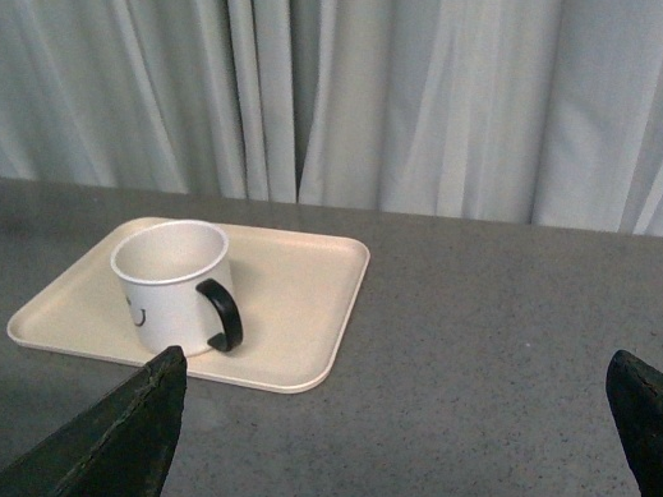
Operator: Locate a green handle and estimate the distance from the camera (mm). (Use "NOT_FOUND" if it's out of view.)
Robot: NOT_FOUND
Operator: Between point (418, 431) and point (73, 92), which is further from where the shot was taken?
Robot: point (73, 92)
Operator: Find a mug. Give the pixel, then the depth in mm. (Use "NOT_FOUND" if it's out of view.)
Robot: (174, 285), 389 millimeters
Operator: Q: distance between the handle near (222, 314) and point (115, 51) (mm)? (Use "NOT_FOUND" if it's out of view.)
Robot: 427
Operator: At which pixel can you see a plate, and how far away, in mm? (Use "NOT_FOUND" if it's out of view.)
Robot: (304, 308), 494 millimeters
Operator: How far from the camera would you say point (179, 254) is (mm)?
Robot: 464
